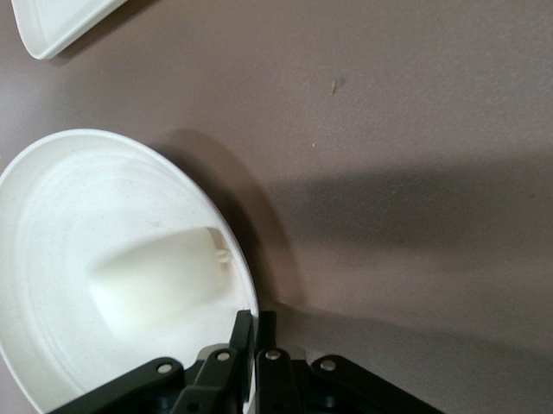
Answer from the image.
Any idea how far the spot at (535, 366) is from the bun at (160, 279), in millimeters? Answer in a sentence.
The Euclidean distance from the spot at (535, 366) to the bun at (160, 279) measures 178 mm.
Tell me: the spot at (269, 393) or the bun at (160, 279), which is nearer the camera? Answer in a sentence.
Between the spot at (269, 393) and the bun at (160, 279), the lens is nearest to the spot at (269, 393).
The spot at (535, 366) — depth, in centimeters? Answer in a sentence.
The spot at (535, 366) lies at roughly 10.6 cm from the camera.
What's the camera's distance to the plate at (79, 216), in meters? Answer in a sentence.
The plate at (79, 216) sits 0.201 m from the camera.
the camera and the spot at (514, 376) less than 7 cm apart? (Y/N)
N
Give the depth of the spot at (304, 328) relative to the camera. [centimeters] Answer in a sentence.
Looking through the camera, the spot at (304, 328) is about 16.3 cm away.
